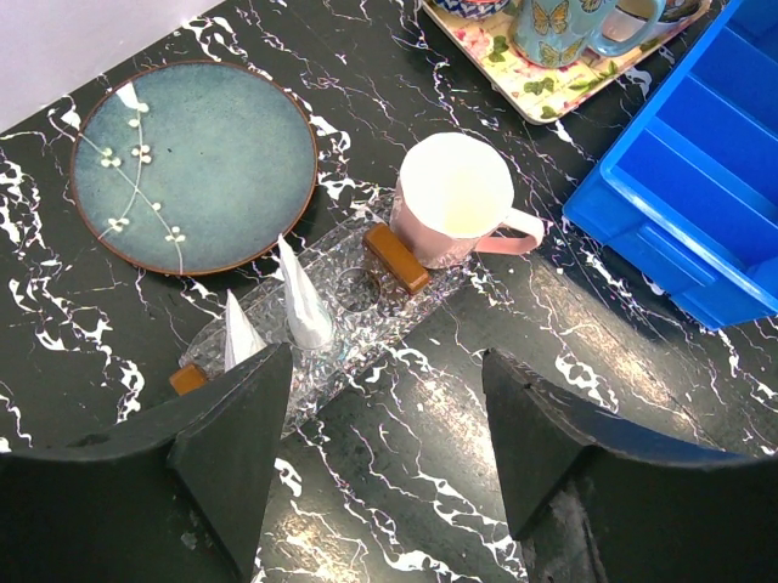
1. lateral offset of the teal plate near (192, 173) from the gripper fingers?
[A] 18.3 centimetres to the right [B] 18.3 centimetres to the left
[B]
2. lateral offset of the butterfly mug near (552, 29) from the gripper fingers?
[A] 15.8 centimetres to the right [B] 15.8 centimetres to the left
[A]
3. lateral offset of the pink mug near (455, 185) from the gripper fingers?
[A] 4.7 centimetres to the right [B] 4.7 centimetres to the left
[A]
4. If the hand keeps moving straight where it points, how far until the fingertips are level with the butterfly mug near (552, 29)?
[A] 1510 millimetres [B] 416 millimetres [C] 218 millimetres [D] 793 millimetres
[B]
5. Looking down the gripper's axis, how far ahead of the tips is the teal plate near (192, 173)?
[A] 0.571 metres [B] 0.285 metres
[B]
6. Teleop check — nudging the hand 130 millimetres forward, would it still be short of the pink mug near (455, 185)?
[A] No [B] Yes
[B]
